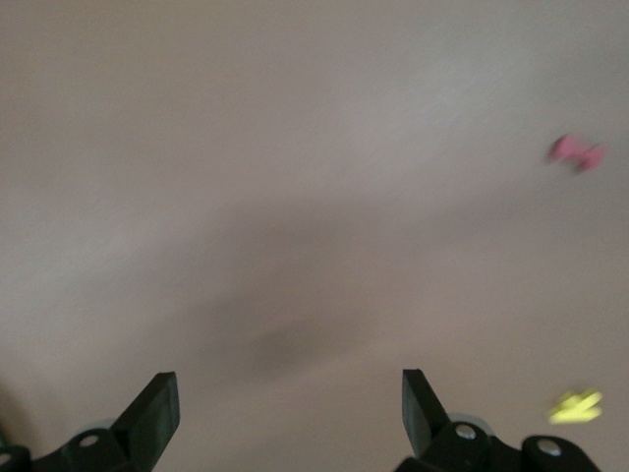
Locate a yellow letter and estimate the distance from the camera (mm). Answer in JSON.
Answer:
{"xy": [575, 405], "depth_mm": 319}

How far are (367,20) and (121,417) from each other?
29.1cm

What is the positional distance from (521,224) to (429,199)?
0.075 meters

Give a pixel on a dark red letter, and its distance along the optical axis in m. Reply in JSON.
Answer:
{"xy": [577, 153], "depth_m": 0.288}

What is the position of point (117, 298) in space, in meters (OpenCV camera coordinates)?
(-0.175, 0.053, 0.332)

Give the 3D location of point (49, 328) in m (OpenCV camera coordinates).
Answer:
(-0.242, 0.083, 0.342)

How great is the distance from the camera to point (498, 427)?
327 mm

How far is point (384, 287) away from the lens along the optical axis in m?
0.314

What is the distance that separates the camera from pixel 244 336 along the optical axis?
1.082 feet

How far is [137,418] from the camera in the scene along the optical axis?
0.114m

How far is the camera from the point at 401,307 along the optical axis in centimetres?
31.6

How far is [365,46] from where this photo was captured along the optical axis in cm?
28.6

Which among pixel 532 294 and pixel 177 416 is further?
pixel 532 294

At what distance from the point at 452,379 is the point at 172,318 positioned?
0.247m

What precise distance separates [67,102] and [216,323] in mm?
219

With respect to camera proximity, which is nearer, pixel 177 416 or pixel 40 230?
pixel 177 416

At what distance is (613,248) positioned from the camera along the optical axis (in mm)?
297

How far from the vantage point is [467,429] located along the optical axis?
0.103 metres

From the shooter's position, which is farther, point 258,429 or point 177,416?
point 258,429
